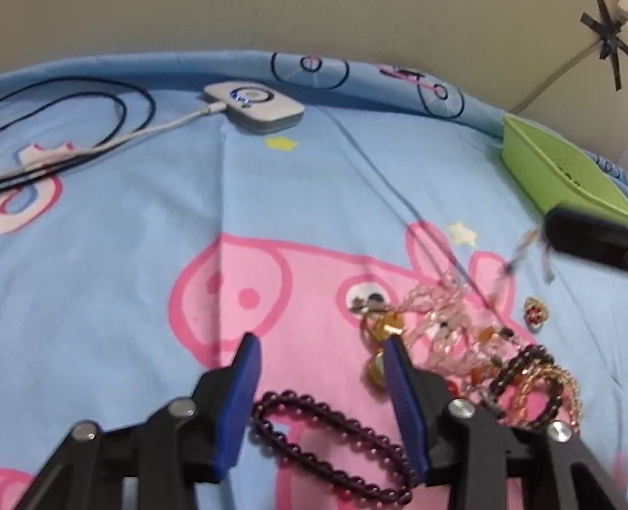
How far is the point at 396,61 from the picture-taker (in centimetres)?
34.5

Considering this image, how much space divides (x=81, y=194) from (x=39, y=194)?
38 mm

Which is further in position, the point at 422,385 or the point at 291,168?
the point at 291,168

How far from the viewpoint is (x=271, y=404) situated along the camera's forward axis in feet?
0.417

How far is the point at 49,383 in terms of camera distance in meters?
0.108

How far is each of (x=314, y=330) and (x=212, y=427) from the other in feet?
0.298

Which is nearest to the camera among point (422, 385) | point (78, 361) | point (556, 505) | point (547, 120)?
point (556, 505)

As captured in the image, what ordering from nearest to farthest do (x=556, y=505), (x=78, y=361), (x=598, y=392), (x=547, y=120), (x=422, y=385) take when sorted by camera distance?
(x=556, y=505)
(x=422, y=385)
(x=78, y=361)
(x=598, y=392)
(x=547, y=120)

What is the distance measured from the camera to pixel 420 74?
342 mm

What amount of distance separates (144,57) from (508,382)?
406 mm

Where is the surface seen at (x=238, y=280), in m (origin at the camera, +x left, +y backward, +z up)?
(0.038, -0.167, -0.012)

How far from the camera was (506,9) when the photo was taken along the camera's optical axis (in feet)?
0.954

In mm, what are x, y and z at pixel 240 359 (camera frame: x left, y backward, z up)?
(23, -100, -32)

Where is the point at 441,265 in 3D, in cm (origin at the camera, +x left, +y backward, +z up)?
(-8.1, -20.7, -0.6)

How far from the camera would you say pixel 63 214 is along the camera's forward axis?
0.171m

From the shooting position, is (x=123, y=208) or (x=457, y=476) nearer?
(x=457, y=476)

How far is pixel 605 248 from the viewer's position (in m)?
0.095

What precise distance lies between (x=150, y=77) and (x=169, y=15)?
70mm

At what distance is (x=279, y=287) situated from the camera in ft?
0.561

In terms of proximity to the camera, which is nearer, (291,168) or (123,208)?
(123,208)

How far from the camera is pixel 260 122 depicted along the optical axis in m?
0.267

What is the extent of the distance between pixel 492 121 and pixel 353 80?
0.197 m

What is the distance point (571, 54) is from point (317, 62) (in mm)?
397
